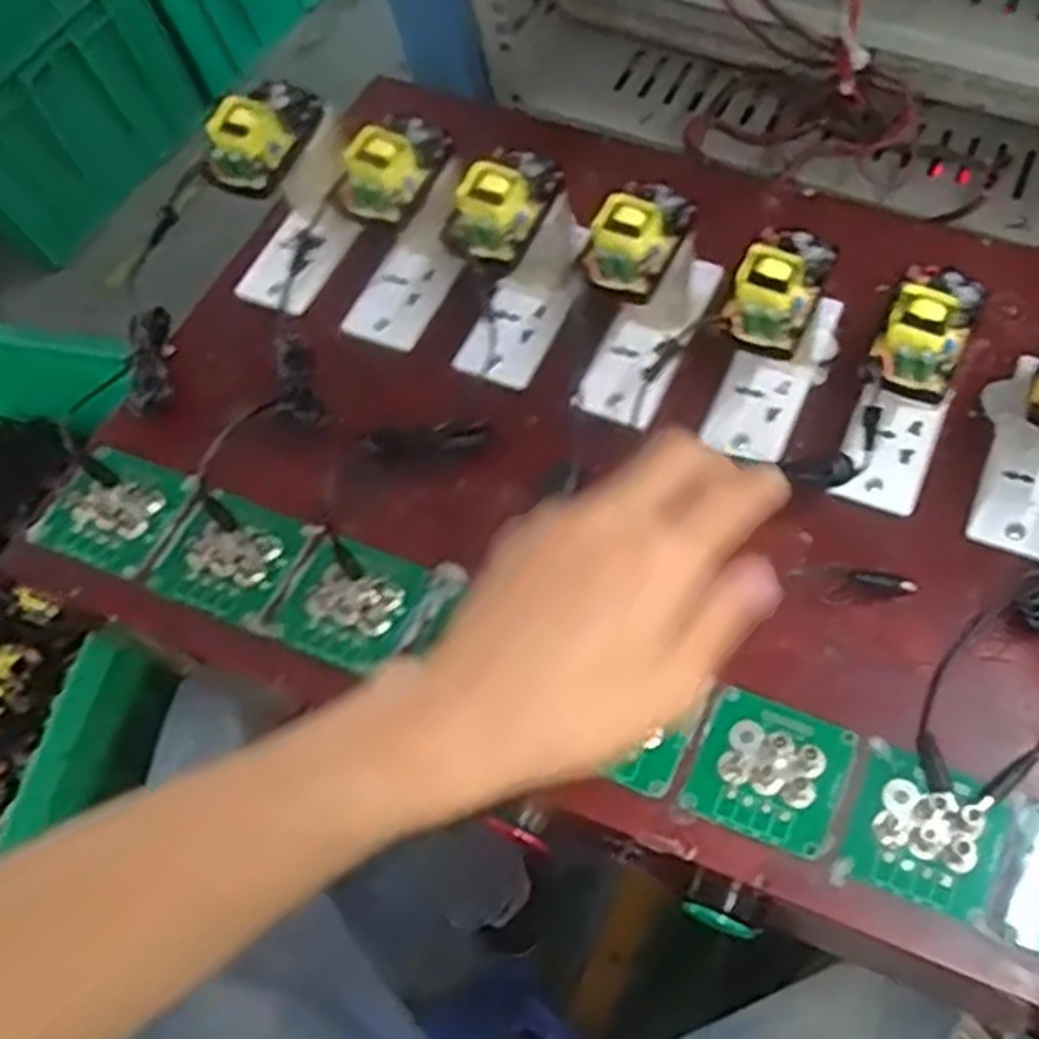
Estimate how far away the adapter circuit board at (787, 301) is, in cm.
48.7
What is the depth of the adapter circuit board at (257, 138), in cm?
54.9
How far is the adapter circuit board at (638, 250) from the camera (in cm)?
50.1
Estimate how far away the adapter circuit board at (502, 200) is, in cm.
51.3
